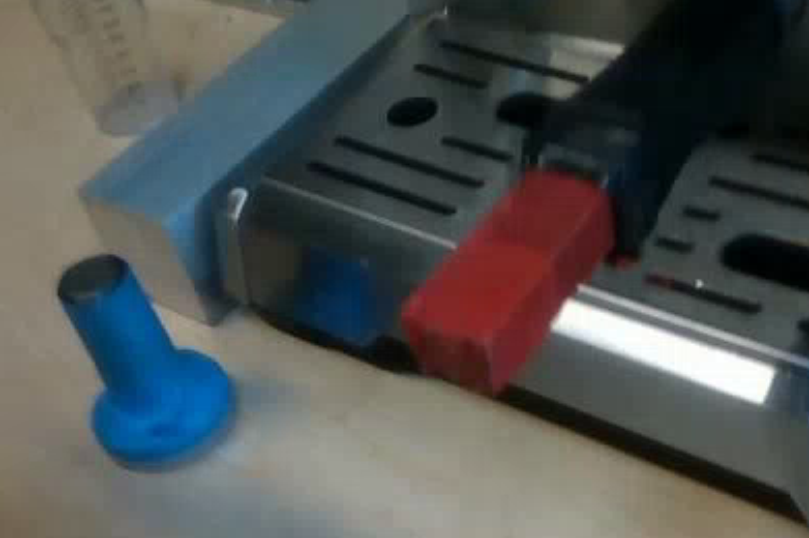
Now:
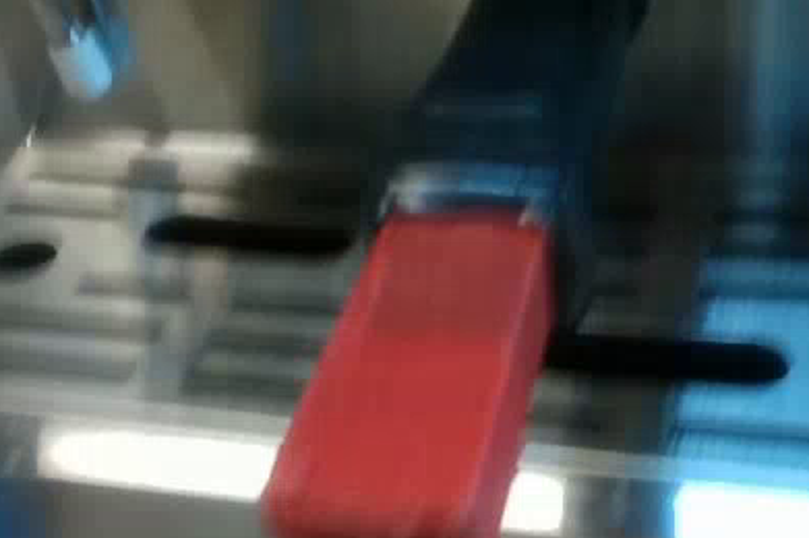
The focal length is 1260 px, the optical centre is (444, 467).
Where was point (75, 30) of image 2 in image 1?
out of view
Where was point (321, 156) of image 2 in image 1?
hidden
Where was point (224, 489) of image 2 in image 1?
hidden
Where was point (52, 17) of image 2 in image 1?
out of view
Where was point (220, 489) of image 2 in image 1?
hidden
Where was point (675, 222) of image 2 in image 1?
out of view
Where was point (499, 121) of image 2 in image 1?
[606, 111]
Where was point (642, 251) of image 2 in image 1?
out of view
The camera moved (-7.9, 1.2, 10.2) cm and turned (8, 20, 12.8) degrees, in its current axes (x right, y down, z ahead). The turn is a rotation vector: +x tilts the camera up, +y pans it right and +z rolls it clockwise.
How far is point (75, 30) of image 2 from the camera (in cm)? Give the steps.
In image 1: out of view, so can't triangulate
Depth by eye ≈ 33.8 cm
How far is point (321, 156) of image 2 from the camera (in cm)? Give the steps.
In image 1: hidden, so can't triangulate
Depth by eye ≈ 35.7 cm
